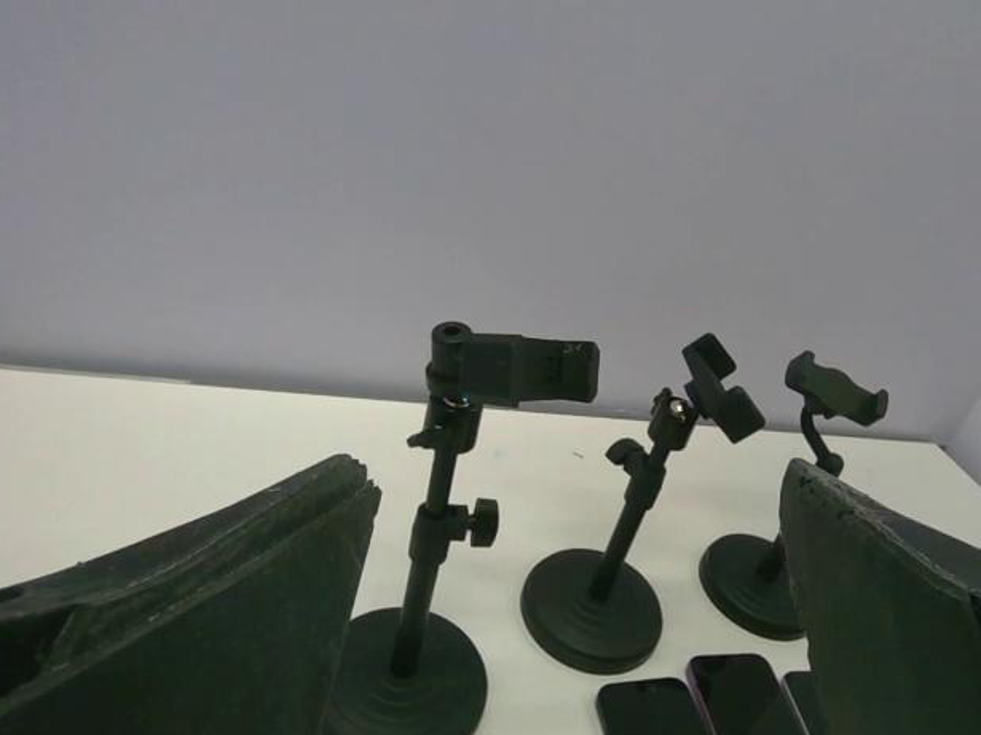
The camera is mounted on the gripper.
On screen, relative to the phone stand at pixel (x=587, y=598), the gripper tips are higher.
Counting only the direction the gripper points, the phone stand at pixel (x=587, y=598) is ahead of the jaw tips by 12.9 centimetres.
